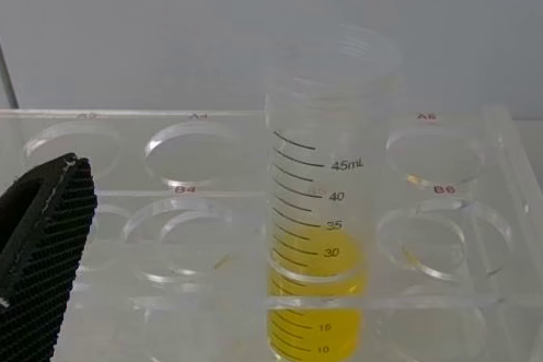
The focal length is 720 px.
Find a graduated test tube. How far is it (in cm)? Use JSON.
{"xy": [333, 82], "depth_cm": 14.5}
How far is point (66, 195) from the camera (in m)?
0.11
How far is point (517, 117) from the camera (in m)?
0.36
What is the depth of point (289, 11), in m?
0.32
